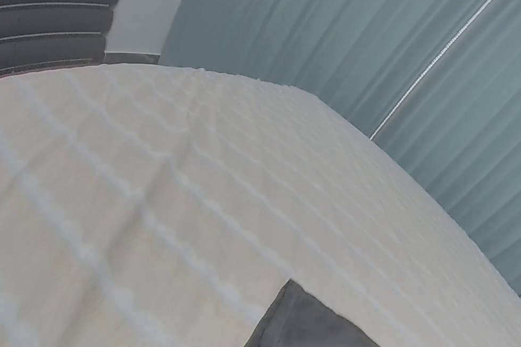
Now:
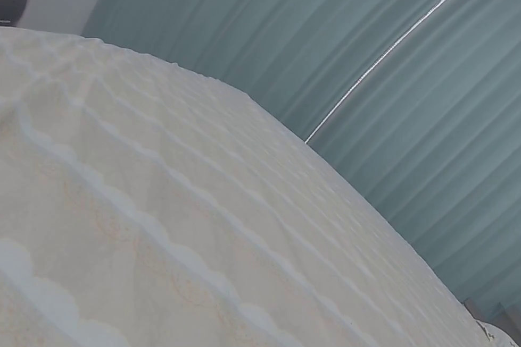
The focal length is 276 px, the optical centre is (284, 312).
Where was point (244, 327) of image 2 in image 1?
[304, 245]
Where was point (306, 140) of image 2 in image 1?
[373, 135]
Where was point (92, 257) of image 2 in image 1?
[242, 209]
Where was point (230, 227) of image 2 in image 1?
[301, 202]
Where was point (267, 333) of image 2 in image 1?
[315, 250]
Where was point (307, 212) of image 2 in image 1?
[354, 196]
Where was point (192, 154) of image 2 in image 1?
[280, 160]
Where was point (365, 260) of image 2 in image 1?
[398, 232]
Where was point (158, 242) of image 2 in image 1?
[267, 206]
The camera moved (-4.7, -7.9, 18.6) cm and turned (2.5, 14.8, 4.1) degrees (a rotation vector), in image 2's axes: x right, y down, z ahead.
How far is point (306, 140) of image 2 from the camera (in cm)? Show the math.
Same point in image 1: (373, 135)
Lens distortion: too large to triangulate
Depth ≈ 126.4 cm
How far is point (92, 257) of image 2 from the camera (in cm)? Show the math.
Same point in image 1: (242, 209)
Lens distortion: too large to triangulate
Depth ≈ 11.7 cm
